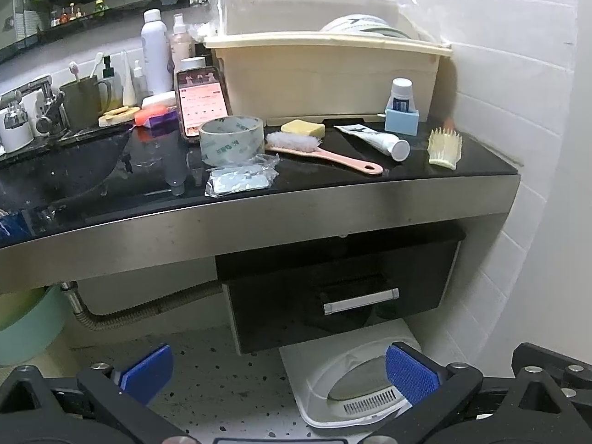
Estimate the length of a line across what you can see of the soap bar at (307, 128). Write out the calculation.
Actual size ≈ 6.2 cm
Endpoints: (283, 124), (325, 131)
Size in pixels = √((325 - 283)² + (131 - 124)²) = 43 px
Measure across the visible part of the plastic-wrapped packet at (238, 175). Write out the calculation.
Actual size ≈ 7.7 cm
Endpoints: (207, 181), (274, 169)
Size in pixels = √((274 - 207)² + (181 - 169)²) = 68 px
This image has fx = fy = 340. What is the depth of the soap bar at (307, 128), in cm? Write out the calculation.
Distance from the camera = focal length · actual size / size in pixels = 340 · 6.2 / 43 = 49.0 cm
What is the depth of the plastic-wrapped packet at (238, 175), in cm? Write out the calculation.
Distance from the camera = focal length · actual size / size in pixels = 340 · 7.7 / 68 = 38.5 cm
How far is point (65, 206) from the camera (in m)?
0.364
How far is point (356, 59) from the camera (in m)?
0.460
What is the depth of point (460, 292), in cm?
64.0
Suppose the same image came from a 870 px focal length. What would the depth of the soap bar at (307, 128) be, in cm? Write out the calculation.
Distance from the camera = focal length · actual size / size in pixels = 870 · 6.2 / 43 = 125.4 cm
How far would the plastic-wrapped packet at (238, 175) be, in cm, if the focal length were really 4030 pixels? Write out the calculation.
Distance from the camera = focal length · actual size / size in pixels = 4030 · 7.7 / 68 = 456.3 cm
